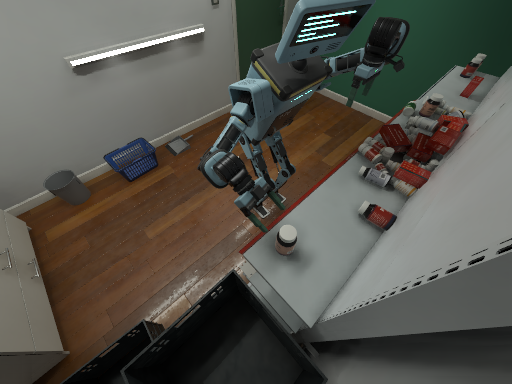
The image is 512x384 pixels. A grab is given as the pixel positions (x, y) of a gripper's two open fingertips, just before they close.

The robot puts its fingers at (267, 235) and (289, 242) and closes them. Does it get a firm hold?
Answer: No

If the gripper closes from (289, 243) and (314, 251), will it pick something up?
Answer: No

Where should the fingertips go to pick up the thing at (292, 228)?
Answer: [[274, 234], [298, 242]]

